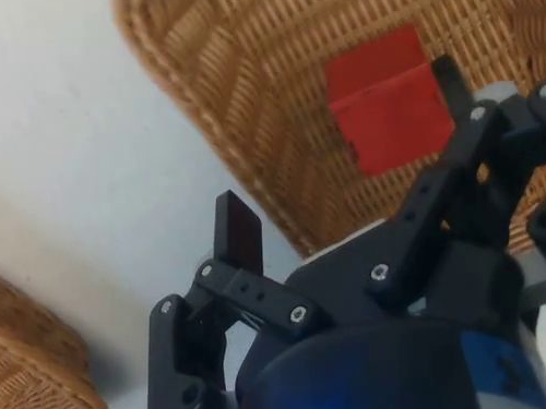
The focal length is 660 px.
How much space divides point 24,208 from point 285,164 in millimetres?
187

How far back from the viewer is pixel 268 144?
0.358 metres

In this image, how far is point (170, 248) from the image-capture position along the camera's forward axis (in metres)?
0.461

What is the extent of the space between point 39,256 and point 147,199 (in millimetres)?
98

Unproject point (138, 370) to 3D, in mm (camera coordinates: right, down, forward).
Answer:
(-113, 139, 549)

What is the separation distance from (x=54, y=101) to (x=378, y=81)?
0.193m

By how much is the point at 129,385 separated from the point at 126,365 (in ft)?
0.087

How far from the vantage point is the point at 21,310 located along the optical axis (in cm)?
47.3

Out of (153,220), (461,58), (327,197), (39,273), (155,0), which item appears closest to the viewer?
(155,0)

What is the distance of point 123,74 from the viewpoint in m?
0.378

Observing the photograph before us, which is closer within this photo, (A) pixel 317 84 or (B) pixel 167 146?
(A) pixel 317 84

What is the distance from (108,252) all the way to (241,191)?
110mm

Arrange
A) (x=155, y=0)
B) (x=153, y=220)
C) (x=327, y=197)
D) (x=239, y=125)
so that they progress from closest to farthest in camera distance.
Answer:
(x=155, y=0), (x=239, y=125), (x=327, y=197), (x=153, y=220)

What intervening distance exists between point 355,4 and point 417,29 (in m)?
0.036

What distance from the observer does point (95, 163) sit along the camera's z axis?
0.416 meters

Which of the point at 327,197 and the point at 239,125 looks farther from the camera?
the point at 327,197

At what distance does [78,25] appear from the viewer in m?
0.360

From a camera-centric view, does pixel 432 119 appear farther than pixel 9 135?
No

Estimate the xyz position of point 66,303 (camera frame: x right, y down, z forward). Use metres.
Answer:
(-0.156, 0.075, 0.497)

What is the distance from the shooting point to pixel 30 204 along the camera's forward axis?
1.433 ft

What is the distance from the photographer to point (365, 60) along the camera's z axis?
332 mm

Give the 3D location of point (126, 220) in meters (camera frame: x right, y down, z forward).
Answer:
(-0.099, 0.011, 0.446)

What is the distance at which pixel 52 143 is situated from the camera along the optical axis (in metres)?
0.407
